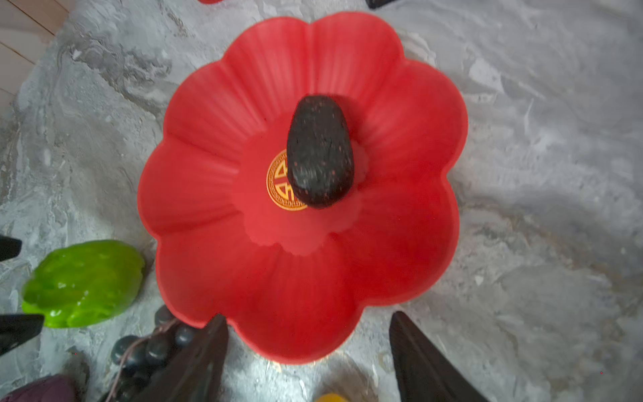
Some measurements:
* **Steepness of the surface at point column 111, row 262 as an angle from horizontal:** 70 degrees
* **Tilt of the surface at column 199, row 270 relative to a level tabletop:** 40 degrees
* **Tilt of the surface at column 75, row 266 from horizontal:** 35 degrees
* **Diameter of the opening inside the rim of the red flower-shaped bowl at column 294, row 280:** 231 mm
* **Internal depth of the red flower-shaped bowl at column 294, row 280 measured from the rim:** 49 mm
